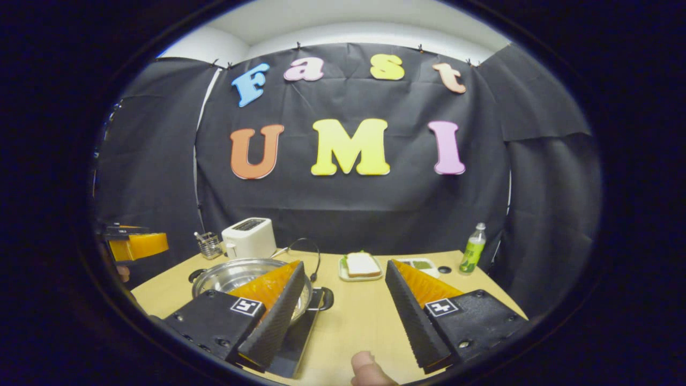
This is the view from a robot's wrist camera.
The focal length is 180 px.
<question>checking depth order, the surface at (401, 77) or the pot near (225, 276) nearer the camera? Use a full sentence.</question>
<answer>When the surface at (401, 77) and the pot near (225, 276) are compared by distance to the camera, the closer is the pot near (225, 276).</answer>
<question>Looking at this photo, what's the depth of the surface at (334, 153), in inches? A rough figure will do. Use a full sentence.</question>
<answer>From the lens, the surface at (334, 153) is about 31 in away.</answer>
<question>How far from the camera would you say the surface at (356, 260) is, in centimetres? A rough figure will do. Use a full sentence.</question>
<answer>The surface at (356, 260) lies at roughly 56 cm from the camera.</answer>
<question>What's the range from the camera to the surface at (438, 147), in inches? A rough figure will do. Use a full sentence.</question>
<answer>From where the picture was taken, the surface at (438, 147) is about 28 in away.</answer>
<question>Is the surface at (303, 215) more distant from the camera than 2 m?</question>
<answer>No</answer>
